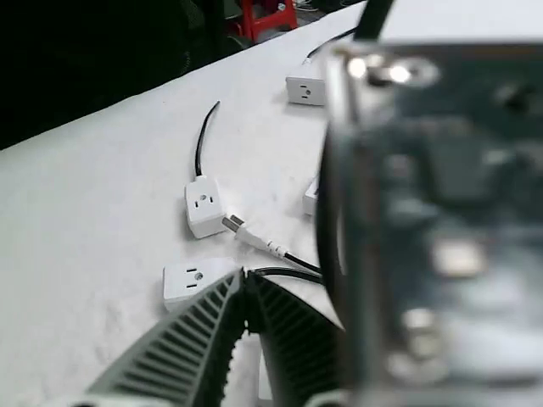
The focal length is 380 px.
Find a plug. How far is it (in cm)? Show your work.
Position in the image: (206, 212)
Opposite edges: (187, 210), (220, 201)
Size in pixels = √((220 - 187)² + (210 - 201)²) = 34 px
Physical size ≈ 2.7 cm
Distance from the camera = focal length × physical size / size in pixels = 380 × 2.7 / 34 = 30.2 cm
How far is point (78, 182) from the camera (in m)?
0.37
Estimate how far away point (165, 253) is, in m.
0.30
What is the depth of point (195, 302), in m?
0.11
